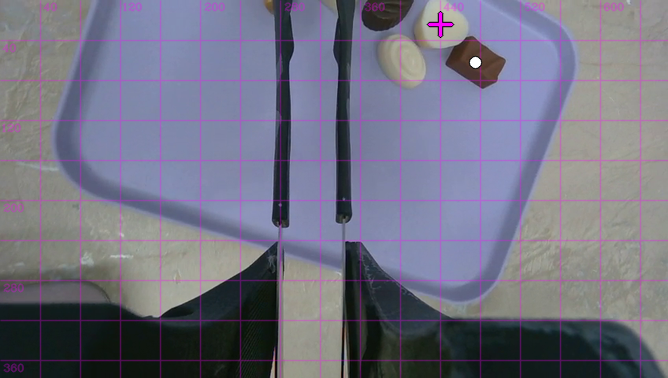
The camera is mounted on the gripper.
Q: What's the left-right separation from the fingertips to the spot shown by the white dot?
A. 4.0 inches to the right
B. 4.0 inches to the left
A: A
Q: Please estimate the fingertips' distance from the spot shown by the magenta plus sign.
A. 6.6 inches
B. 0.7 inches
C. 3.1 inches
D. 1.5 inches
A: A
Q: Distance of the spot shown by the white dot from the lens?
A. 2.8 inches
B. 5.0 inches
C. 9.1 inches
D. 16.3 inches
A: C
